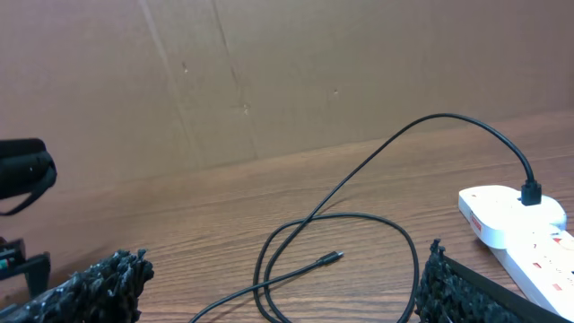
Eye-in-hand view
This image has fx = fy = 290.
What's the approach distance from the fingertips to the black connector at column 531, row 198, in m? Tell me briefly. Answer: 0.153 m along the approach axis.
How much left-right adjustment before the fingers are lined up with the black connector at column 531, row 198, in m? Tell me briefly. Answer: 0.222 m to the right or so.
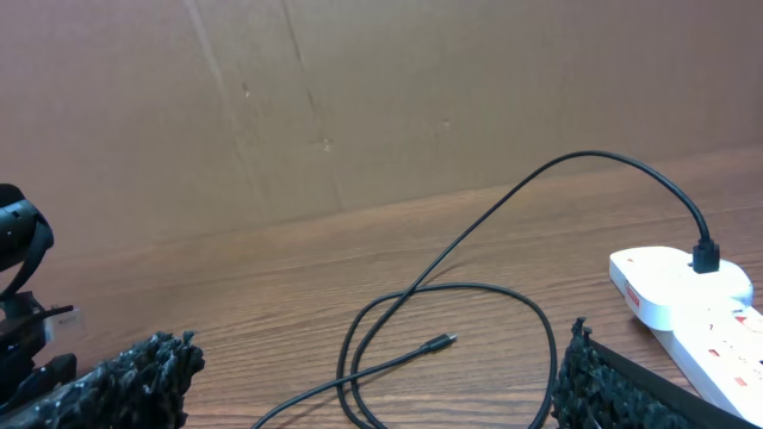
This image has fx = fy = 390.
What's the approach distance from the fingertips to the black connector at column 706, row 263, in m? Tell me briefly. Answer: 0.153 m along the approach axis.
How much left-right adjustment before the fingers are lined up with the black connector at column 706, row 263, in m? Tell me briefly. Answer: 0.222 m to the right or so.
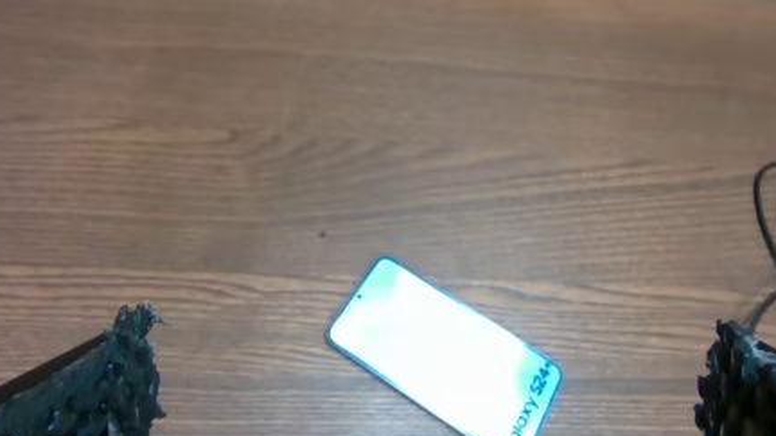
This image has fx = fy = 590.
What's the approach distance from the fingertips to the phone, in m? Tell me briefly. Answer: 0.232 m along the approach axis.
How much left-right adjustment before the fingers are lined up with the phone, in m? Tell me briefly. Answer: 0.003 m to the right or so.
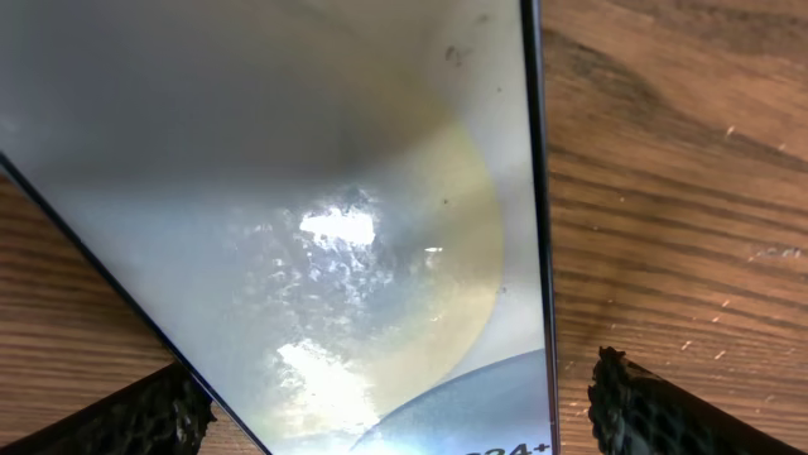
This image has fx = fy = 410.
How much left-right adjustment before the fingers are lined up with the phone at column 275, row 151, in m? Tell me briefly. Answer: 0.020 m to the left or so.
